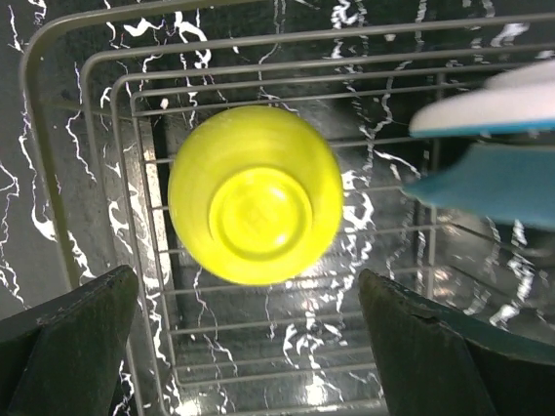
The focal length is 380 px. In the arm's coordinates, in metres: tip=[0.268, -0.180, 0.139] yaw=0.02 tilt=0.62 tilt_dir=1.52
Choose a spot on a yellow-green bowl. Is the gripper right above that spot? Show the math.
Yellow-green bowl: at (257, 193)
Where the gripper would land: (246, 243)
Gap right in the picture ≈ 0.006 m
Gap up in the picture ≈ 0.026 m
Picture right, in the arm's axes = (cos(yaw), sin(yaw)) = (cos(0.02), sin(0.02)) = (1.000, 0.020)
Picture up, in the arm's axes = (-sin(yaw), cos(yaw)) = (-0.020, 1.000)
Move = gap right × picture right + gap up × picture up = 0.006 × (1.000, 0.020) + 0.026 × (-0.020, 1.000) = (0.005, 0.026) m
Target = tip + move = (0.268, -0.180) + (0.005, 0.026) = (0.273, -0.154) m
Length of the move = √(0.005² + 0.026²) = 0.026 m
Lined up (within 0.02 m)? 0.026 ≥ 0.02, so no
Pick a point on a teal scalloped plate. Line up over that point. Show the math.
Teal scalloped plate: at (497, 181)
Where the gripper would land: (246, 243)
Gap right in the picture ≈ 0.096 m
Gap up in the picture ≈ 0.039 m
Picture right, in the arm's axes = (cos(yaw), sin(yaw)) = (cos(0.02), sin(0.02)) = (1.000, 0.020)
Picture up, in the arm's axes = (-sin(yaw), cos(yaw)) = (-0.020, 1.000)
Move = gap right × picture right + gap up × picture up = 0.096 × (1.000, 0.020) + 0.039 × (-0.020, 1.000) = (0.095, 0.041) m
Target = tip + move = (0.268, -0.180) + (0.095, 0.041) = (0.363, -0.139) m
Length of the move = √(0.095² + 0.041²) = 0.103 m
Lined up already (within 0.02 m)? 0.103 ≥ 0.02, so no
